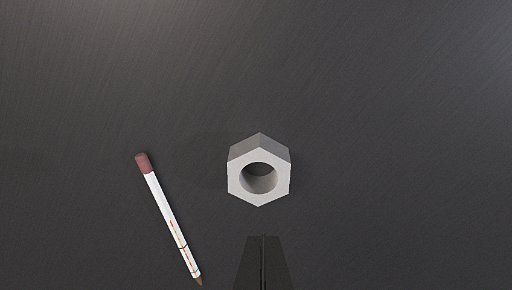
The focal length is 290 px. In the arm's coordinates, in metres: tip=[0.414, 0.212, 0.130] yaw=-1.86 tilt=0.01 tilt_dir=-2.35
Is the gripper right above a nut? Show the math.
Nut: at (255, 184)
Spot straight below the gripper: (262, 161)
Offset right in the image: about -0.005 m
Offset up in the image: about -0.013 m
Image right, in the arm's axes = (cos(yaw), sin(yaw)) = (cos(-1.86), sin(-1.86)) = (-0.285, -0.958)
Image up, in the arm's axes = (-sin(yaw), cos(yaw)) = (0.958, -0.285)
Move = offset right * image right + offset up * image up = -0.005 * (-0.285, -0.958) + (-0.013) * (0.958, -0.285) = (-0.011, 0.008) m
New position = tip + move = (0.414, 0.212) + (-0.011, 0.008) = (0.403, 0.220) m
Length of the move = sqrt((-0.011)^2 + 0.008^2) = 0.014 m
Lined up (within 0.02 m)? 0.014 < 0.02, so yes
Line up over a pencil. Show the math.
Pencil: at (167, 214)
Spot straight below the gripper: (262, 161)
Offset right in the image: about -0.069 m
Offset up in the image: about -0.041 m
Image right, in the arm's axes = (cos(yaw), sin(yaw)) = (cos(-1.86), sin(-1.86)) = (-0.285, -0.958)
Image up, in the arm's axes = (-sin(yaw), cos(yaw)) = (0.958, -0.285)
Move = offset right * image right + offset up * image up = -0.069 * (-0.285, -0.958) + (-0.041) * (0.958, -0.285) = (-0.020, 0.078) m
New position = tip + move = (0.414, 0.212) + (-0.020, 0.078) = (0.394, 0.290) m
Length of the move = sqrt((-0.020)^2 + 0.078^2) = 0.081 m
Lined up already (within 0.02 m)? 0.081 >= 0.02, so no
